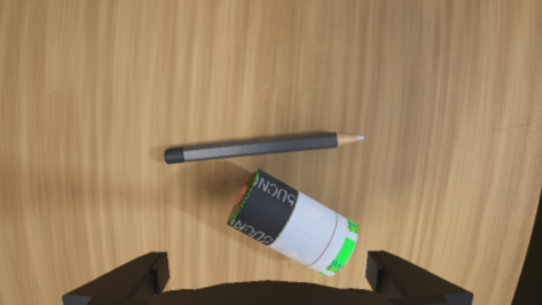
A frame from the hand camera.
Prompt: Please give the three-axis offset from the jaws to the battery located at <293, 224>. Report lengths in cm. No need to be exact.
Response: Right by 1 centimetre, up by 0 centimetres and forward by 4 centimetres

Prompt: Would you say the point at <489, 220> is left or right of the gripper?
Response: Right

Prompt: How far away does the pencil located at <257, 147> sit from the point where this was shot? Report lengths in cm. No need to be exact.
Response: 20 centimetres

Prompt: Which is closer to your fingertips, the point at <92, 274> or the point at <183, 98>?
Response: The point at <183, 98>

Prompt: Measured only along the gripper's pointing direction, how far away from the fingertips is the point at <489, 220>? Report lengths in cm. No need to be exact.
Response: 8 centimetres

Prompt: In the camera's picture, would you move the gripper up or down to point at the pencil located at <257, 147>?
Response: Up

